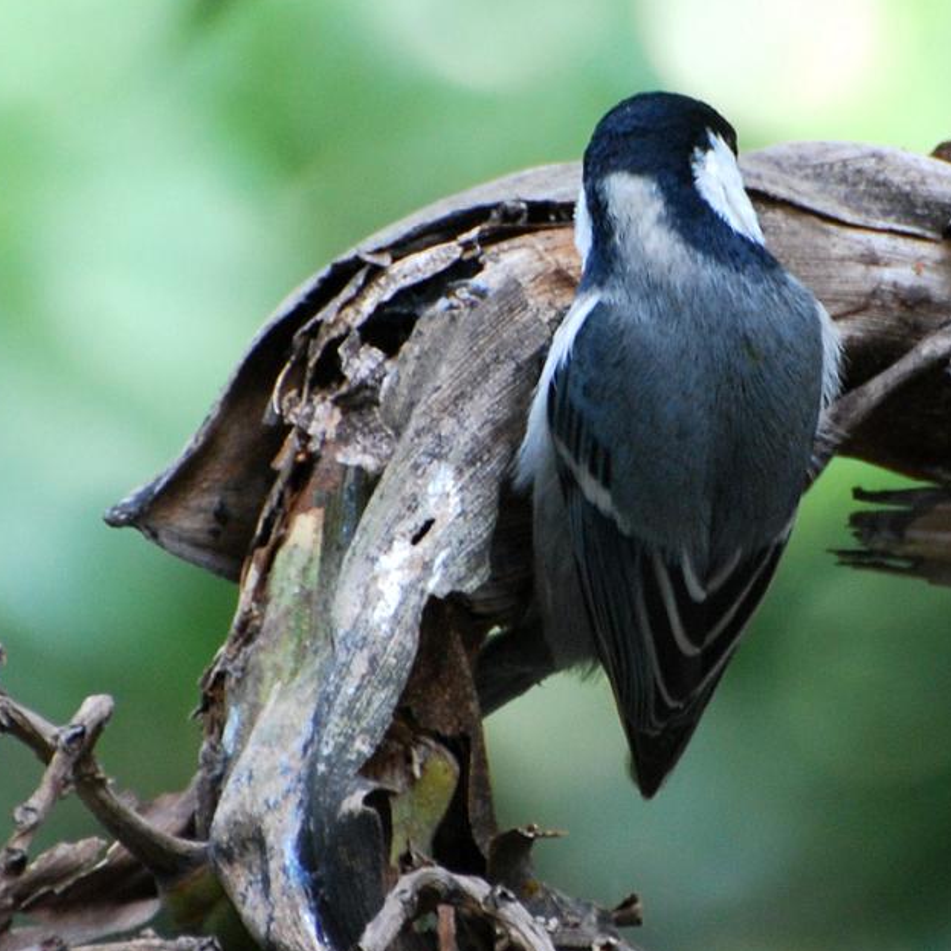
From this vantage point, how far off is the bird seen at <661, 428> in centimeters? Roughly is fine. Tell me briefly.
Maybe 45 centimetres.
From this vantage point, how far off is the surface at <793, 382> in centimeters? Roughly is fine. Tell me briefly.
Maybe 45 centimetres.
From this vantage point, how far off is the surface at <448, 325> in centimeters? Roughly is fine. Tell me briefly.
Maybe 43 centimetres.
